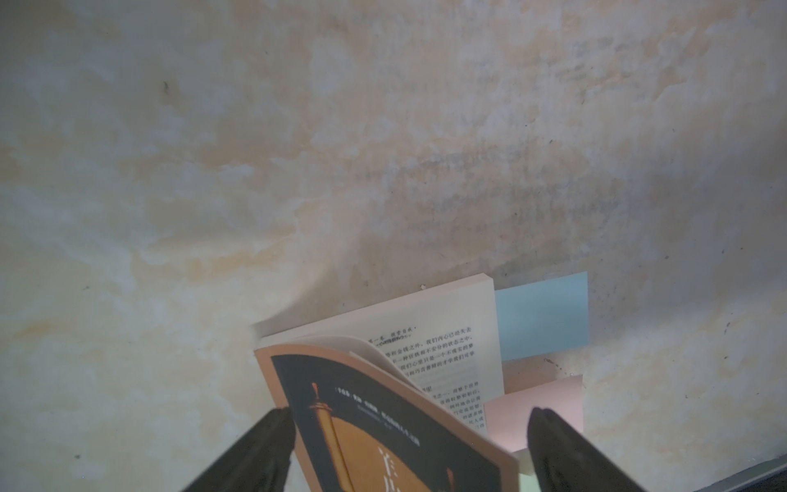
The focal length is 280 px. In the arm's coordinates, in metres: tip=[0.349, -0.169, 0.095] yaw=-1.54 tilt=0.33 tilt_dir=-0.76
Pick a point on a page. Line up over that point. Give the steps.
Page: pixel (443, 353)
Going straight down, the gripper lands at: (368, 308)
Error right in the image ~ 0.050 m
Error up in the image ~ -0.036 m
Image right, in the arm's axes = (cos(yaw), sin(yaw)) = (cos(-1.54), sin(-1.54)) = (0.031, -1.000)
Image up, in the arm's axes = (-sin(yaw), cos(yaw)) = (1.000, 0.031)
Move = error right * image right + error up * image up = 0.050 * (0.031, -1.000) + (-0.036) * (1.000, 0.031) = (-0.034, -0.051) m
Target = tip + move = (0.349, -0.169) + (-0.034, -0.051) = (0.315, -0.220) m
Length of the move = sqrt((-0.034)**2 + (-0.051)**2) = 0.061 m
Lined up to begin with (within 0.02 m)? 0.061 >= 0.02, so no
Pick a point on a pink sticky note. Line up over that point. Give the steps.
Pink sticky note: pixel (512, 416)
Going straight down, the gripper lands at: (368, 308)
Error right in the image ~ 0.111 m
Error up in the image ~ -0.097 m
Image right, in the arm's axes = (cos(yaw), sin(yaw)) = (cos(-1.54), sin(-1.54)) = (0.031, -1.000)
Image up, in the arm's axes = (-sin(yaw), cos(yaw)) = (1.000, 0.031)
Move = error right * image right + error up * image up = 0.111 * (0.031, -1.000) + (-0.097) * (1.000, 0.031) = (-0.094, -0.114) m
Target = tip + move = (0.349, -0.169) + (-0.094, -0.114) = (0.255, -0.283) m
Length of the move = sqrt((-0.094)**2 + (-0.114)**2) = 0.148 m
Lined up to begin with (within 0.02 m)? 0.148 >= 0.02, so no
